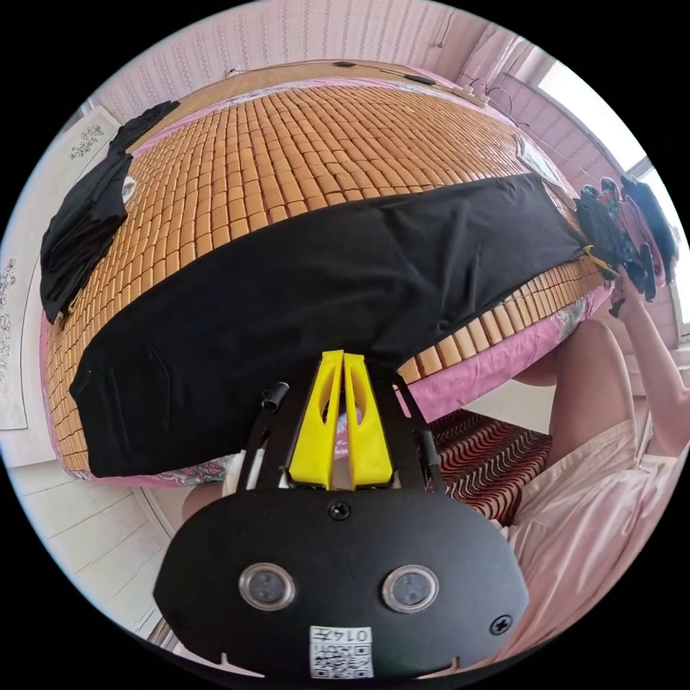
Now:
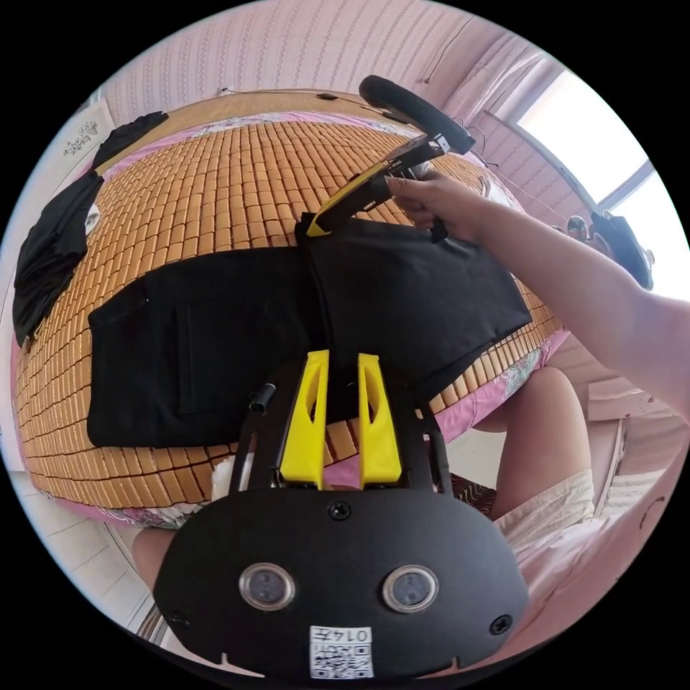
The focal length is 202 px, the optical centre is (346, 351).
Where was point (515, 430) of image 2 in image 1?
[566, 379]
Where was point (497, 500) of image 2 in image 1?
[553, 444]
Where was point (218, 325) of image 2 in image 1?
[295, 258]
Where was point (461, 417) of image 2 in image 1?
[522, 352]
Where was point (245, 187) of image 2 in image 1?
[290, 150]
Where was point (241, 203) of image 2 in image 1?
[291, 162]
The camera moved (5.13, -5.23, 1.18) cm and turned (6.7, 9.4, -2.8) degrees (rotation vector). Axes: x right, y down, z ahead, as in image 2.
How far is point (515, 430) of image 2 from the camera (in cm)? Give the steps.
Same point in image 1: (566, 379)
Lens distortion: too large to triangulate
Depth ≈ 31.8 cm
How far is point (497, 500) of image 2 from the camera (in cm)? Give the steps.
Same point in image 1: (553, 444)
Lens distortion: too large to triangulate
Depth ≈ 23.7 cm
